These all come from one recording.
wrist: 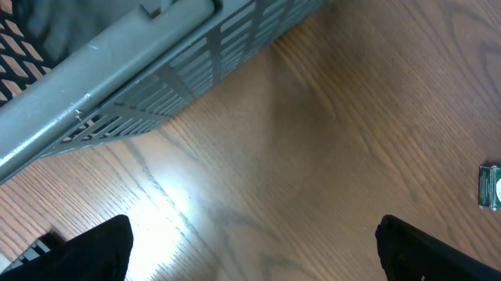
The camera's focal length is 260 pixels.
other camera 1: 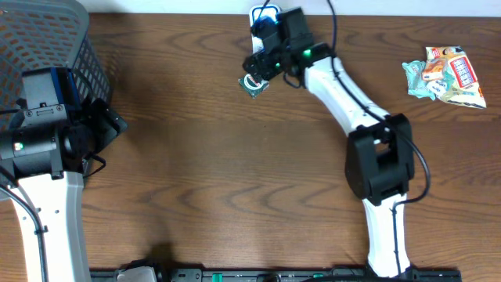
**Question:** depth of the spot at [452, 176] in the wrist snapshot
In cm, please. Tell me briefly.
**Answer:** Somewhere near 38.8 cm.

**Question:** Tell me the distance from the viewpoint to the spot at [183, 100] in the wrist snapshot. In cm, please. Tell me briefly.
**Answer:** The camera is 27.1 cm from the spot at [183, 100] in the wrist snapshot.

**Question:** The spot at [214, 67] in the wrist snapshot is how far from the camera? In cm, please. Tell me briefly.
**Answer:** It's roughly 23.1 cm from the lens.

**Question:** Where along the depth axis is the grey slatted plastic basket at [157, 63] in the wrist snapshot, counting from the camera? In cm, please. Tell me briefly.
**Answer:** About 12.2 cm.

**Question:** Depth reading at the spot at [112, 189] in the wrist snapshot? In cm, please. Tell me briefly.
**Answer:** It's roughly 34.9 cm from the lens.

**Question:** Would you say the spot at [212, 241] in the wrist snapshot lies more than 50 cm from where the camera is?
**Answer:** nope

